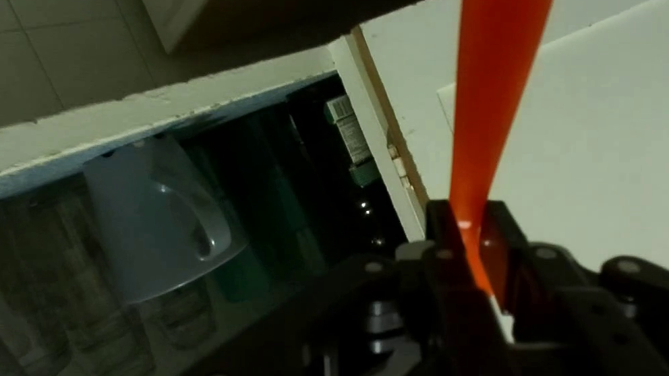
The estimated distance from the surface at x=592, y=80 to the spoon at pixel x=506, y=37 is 370 millimetres.
The spoon at pixel x=506, y=37 has a depth from the camera of 122 millimetres.
Depth comparison of the surface at x=60, y=342 and the surface at x=210, y=60: the farther is the surface at x=210, y=60.
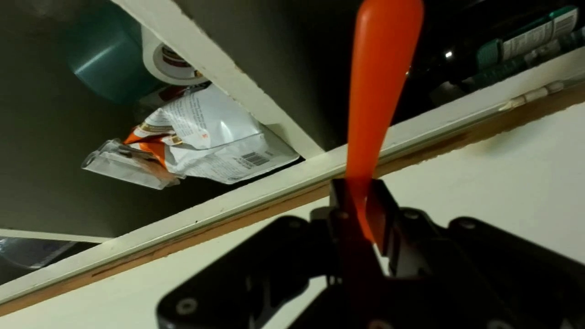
The estimated distance from the surface at x=261, y=195 to the orange spoon at pixel x=382, y=78 is 258 millimetres.
The orange spoon at pixel x=382, y=78 has a depth from the camera of 109 millimetres.
Depth comparison of the surface at x=100, y=160 and the surface at x=261, y=195: the farther is the surface at x=261, y=195.
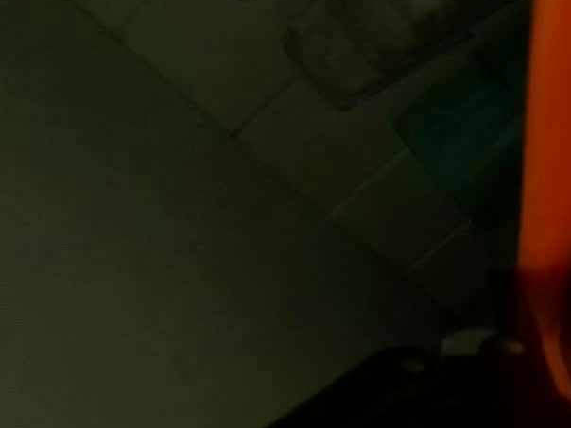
The estimated distance from the surface at x=17, y=332 to the surface at x=477, y=343 is 110 millimetres.
The surface at x=344, y=309 has a depth from the camera of 362 millimetres.
Depth comparison of the surface at x=463, y=293 and the surface at x=216, y=407: the farther is the surface at x=463, y=293.
